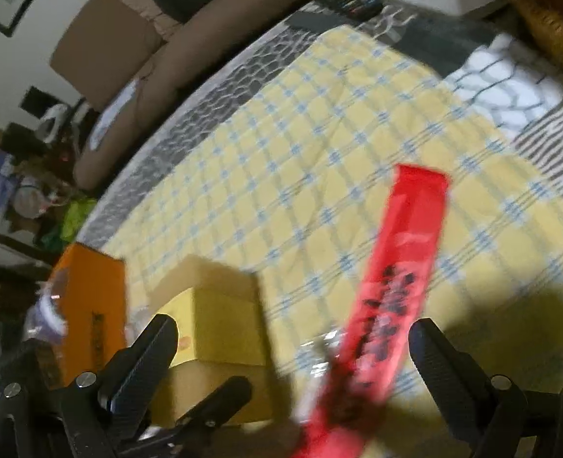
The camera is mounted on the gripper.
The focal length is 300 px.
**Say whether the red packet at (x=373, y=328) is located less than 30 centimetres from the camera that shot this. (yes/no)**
Yes.

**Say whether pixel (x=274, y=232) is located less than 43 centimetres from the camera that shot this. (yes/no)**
Yes.

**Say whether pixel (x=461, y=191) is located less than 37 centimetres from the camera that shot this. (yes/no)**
Yes.

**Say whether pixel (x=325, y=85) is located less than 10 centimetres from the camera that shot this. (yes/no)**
No.

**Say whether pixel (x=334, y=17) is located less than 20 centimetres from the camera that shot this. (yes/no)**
No.

